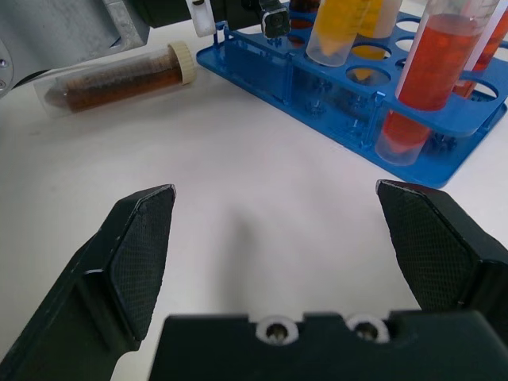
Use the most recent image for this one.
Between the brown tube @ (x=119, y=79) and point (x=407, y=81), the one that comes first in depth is point (x=407, y=81).
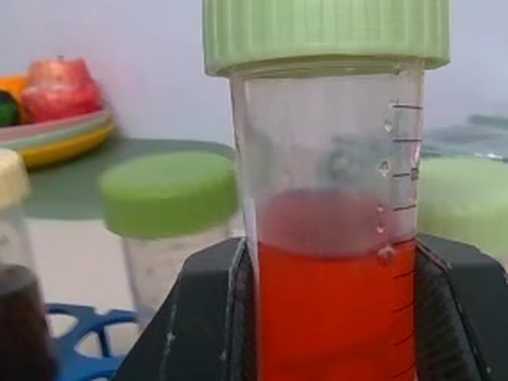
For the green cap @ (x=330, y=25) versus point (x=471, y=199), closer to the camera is the green cap @ (x=330, y=25).
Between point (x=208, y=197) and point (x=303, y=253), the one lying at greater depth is point (x=208, y=197).
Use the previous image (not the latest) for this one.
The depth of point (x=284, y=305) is 139 mm.
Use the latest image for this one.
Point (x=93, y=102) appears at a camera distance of 727 mm.
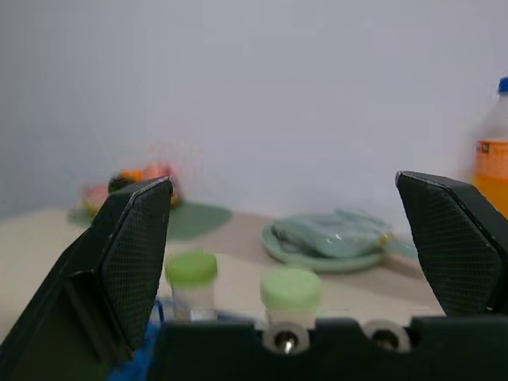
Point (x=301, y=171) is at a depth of 627 mm.
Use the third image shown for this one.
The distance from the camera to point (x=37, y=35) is 883 mm.
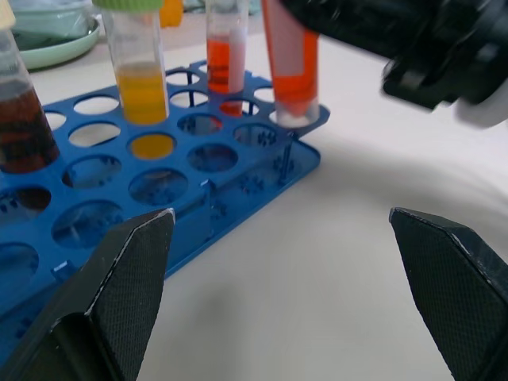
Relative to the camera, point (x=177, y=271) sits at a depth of 170 mm.
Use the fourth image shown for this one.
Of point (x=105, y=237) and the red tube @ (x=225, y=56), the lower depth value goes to point (x=105, y=237).
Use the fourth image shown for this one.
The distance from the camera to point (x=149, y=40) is 169 mm.
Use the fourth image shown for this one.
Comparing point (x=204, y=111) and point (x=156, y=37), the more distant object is point (x=204, y=111).
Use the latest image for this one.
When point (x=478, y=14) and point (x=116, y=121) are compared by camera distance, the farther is point (x=116, y=121).
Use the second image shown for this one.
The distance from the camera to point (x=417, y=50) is 82 mm.
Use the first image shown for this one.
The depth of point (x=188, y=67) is 254 mm.
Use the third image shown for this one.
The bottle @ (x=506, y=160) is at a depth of 404 mm.
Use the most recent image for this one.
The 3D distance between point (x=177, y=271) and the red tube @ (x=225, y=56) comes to 153 mm.
